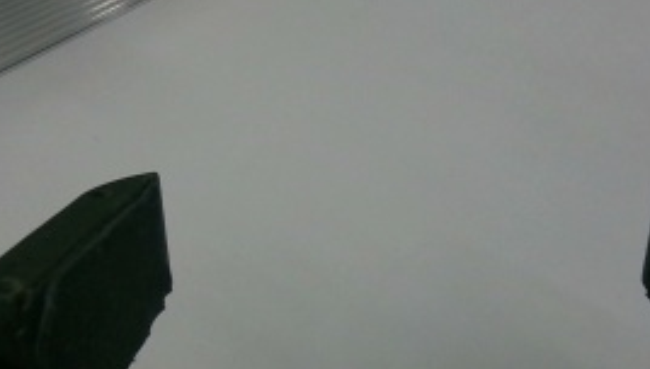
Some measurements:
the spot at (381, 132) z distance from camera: 9 inches
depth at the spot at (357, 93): 10 inches
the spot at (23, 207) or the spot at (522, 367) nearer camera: the spot at (522, 367)
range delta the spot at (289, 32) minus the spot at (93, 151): 2 inches
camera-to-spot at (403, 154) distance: 9 inches
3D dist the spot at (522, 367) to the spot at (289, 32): 9 inches
